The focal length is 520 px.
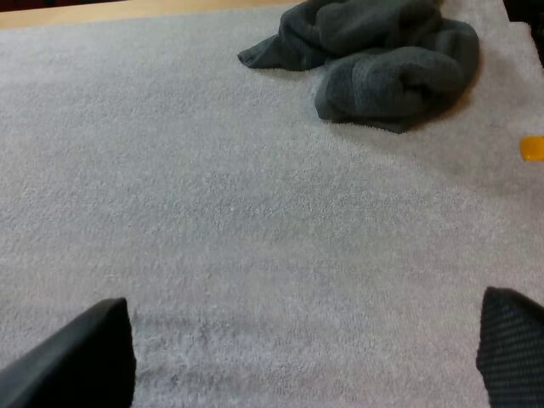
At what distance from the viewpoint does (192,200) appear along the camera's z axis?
0.464 metres

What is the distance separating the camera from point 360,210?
422mm

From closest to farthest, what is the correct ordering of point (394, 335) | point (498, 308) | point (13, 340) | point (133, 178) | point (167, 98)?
point (498, 308) < point (394, 335) < point (13, 340) < point (133, 178) < point (167, 98)

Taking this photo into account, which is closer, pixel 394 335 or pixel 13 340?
pixel 394 335

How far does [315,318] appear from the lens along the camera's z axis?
36.4cm

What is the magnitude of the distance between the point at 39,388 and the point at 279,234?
0.349 m

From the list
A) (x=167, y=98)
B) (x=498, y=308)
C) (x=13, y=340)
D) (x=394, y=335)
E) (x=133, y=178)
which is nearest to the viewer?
(x=498, y=308)

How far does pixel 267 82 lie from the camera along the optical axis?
1.843ft

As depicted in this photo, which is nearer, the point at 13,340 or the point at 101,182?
the point at 13,340

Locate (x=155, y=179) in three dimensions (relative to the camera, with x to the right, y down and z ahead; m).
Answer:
(-0.116, -0.031, 0.490)

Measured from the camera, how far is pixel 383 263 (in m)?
0.385

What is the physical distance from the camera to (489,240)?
0.384m

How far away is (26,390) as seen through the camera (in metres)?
0.073

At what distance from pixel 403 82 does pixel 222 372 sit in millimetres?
266

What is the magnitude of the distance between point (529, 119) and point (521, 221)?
4.72 inches

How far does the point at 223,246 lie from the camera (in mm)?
422

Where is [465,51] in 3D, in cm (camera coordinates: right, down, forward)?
(17.6, -15.1, 49.1)

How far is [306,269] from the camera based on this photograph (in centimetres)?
39.3

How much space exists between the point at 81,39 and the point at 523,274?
61.1 centimetres

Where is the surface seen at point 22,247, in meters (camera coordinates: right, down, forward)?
(-0.226, 0.032, 0.461)

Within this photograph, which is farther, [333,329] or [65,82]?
[65,82]

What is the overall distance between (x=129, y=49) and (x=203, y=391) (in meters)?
0.471

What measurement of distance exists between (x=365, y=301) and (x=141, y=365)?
164 millimetres
